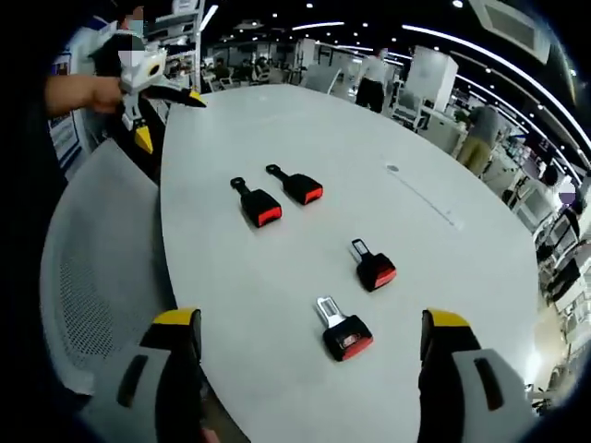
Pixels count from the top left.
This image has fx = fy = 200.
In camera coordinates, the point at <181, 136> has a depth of 0.585 meters.
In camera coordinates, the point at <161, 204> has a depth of 0.340 meters.
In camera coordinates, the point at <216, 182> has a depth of 0.398 meters.
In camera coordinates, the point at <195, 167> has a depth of 0.436 meters.
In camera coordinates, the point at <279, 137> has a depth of 0.579 meters.
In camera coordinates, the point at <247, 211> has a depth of 0.317 meters.
